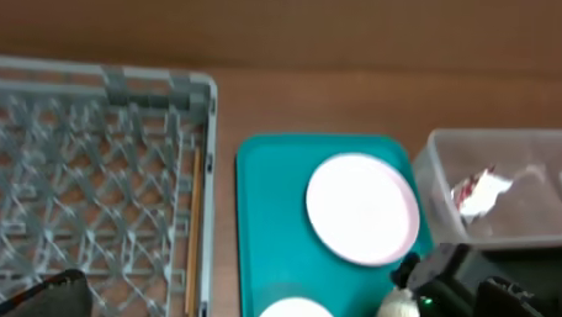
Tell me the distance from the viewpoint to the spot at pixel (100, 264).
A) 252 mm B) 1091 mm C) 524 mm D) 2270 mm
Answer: C)
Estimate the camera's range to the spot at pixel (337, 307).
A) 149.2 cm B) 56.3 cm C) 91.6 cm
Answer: B)
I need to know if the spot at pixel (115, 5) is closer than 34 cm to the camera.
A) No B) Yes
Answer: A)
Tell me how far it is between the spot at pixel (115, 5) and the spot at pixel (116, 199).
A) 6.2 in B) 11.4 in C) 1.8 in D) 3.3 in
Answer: B)
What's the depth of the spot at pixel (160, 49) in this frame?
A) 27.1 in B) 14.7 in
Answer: A)
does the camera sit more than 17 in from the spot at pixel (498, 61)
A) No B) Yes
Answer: B)
